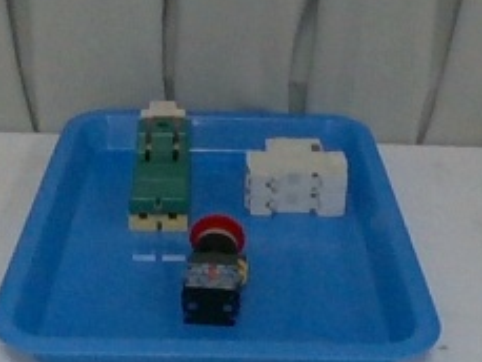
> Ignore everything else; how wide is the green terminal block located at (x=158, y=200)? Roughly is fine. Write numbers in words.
forty millimetres
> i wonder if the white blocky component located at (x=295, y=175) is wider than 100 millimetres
nope
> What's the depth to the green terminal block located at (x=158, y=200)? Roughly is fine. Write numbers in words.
six hundred six millimetres
